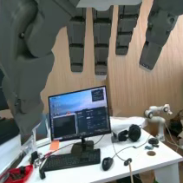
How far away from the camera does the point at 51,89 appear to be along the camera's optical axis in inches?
106.33

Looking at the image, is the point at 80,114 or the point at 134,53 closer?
the point at 80,114

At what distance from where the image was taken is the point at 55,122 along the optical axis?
1073mm

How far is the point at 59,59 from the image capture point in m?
2.71

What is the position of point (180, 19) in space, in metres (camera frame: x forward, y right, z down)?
(2.879, 2.208, -1.355)

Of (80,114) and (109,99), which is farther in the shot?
(109,99)

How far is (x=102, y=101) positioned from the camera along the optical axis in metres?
1.05

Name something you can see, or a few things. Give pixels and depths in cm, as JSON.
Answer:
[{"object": "monitor", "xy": [79, 114], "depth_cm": 106.6}]

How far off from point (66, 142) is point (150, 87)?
2292 millimetres

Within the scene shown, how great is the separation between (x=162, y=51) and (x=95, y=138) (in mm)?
2576

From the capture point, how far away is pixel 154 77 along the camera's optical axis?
9.099ft

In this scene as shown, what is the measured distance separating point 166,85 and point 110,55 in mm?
1506

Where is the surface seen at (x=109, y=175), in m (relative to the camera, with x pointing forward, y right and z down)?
(0.705, 0.109, 0.380)

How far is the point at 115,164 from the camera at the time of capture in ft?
2.58

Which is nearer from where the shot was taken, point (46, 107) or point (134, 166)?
point (134, 166)

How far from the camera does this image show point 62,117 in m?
1.07

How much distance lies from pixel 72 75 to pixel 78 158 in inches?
77.20

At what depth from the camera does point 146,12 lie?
2.78 m
